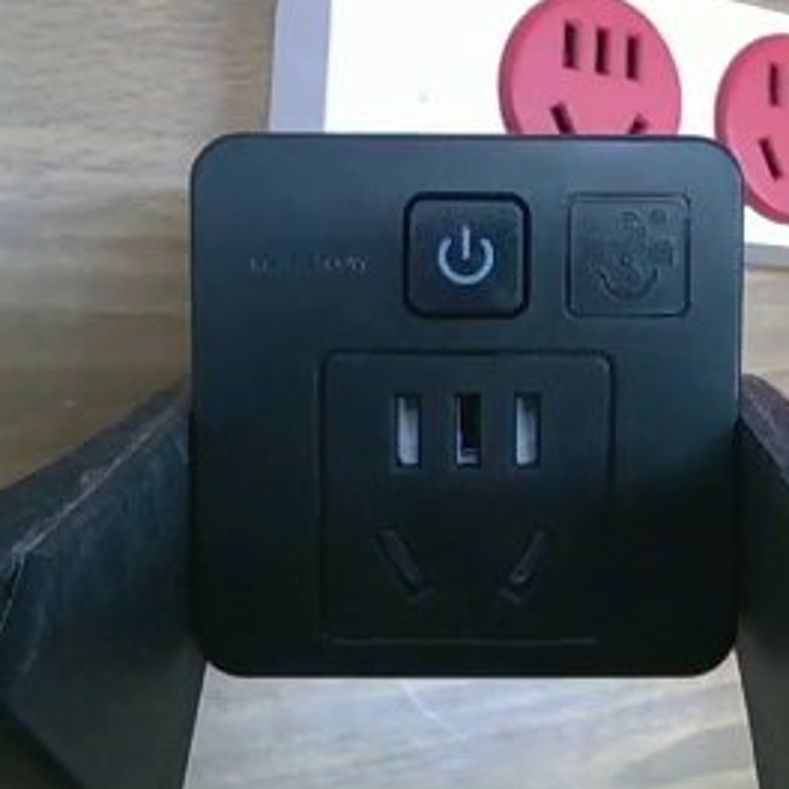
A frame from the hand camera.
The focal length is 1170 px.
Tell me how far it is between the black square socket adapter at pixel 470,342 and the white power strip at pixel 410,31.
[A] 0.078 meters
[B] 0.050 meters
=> [A] 0.078 meters
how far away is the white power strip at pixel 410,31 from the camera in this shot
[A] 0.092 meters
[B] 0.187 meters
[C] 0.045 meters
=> [B] 0.187 meters
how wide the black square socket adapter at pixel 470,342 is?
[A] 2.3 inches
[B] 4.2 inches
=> [A] 2.3 inches
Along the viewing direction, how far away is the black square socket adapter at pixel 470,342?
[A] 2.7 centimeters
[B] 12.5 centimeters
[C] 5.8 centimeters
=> [B] 12.5 centimeters
